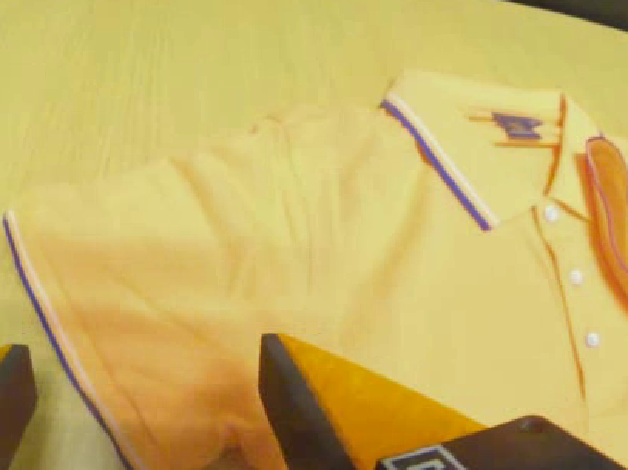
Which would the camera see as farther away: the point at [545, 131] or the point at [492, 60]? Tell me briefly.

Looks like the point at [492, 60].

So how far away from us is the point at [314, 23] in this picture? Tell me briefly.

0.351 m, roughly.

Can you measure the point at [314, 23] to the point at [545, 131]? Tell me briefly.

About 0.201 m apart.

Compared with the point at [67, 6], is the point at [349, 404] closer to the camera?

Yes.

